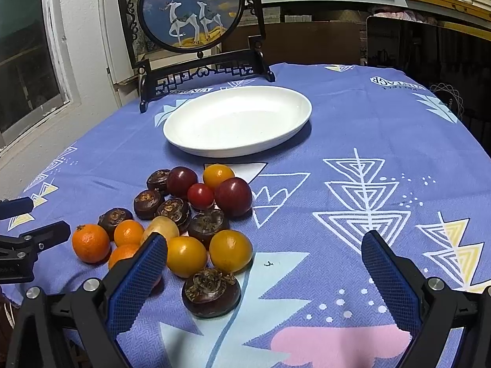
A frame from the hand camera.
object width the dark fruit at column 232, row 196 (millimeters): 37
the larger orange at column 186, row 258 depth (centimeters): 17.8
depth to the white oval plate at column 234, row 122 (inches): 17.1
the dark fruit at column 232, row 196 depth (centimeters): 23.6
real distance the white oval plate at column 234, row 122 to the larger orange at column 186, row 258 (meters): 0.299
